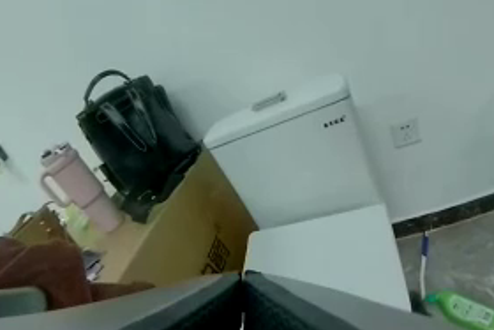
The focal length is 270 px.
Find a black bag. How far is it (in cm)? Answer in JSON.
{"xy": [133, 131], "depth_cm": 65.6}
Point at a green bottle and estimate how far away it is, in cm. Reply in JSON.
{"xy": [466, 313], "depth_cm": 53.5}
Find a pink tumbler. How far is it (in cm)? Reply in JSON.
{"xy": [62, 168], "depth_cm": 56.7}
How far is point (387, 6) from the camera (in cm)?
59.2
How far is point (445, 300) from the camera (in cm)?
60.3
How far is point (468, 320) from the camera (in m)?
0.518
